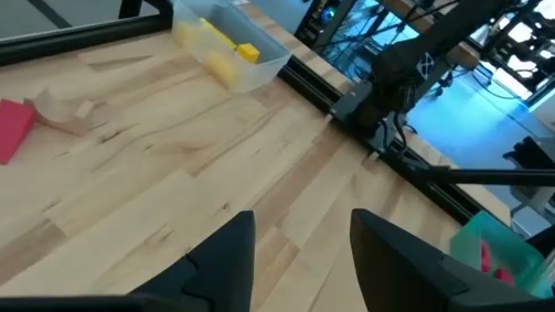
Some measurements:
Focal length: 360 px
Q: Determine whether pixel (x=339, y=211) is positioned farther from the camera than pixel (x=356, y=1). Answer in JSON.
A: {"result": false}
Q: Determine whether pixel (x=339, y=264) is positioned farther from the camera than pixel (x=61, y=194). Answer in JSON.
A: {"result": true}
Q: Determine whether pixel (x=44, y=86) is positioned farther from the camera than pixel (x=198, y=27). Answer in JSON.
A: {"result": false}
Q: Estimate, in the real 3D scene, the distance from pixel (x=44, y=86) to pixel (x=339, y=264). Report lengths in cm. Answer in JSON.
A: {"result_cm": 42.0}
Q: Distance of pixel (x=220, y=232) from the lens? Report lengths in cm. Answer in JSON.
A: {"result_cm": 8.8}
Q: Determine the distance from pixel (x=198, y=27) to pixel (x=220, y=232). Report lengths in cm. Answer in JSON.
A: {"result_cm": 55.0}
